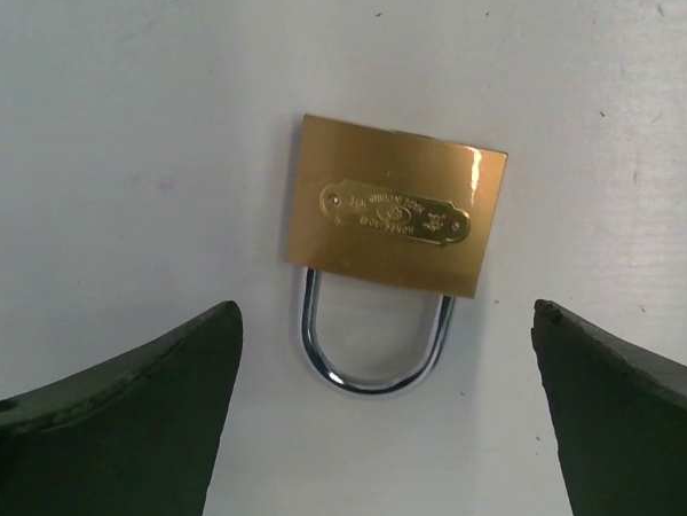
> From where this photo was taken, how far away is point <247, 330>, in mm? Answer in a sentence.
The camera sees point <247, 330> at a depth of 198 mm.
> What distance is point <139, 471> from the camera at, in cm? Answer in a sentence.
The camera is separated from point <139, 471> by 9.3 cm.
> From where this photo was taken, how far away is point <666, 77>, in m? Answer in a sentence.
The range from the camera to point <666, 77> is 0.147 m.
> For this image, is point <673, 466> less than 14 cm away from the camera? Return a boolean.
True
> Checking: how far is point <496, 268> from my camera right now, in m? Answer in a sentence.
The distance between the lens and point <496, 268> is 0.174 m.
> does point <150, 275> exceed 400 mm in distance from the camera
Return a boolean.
False
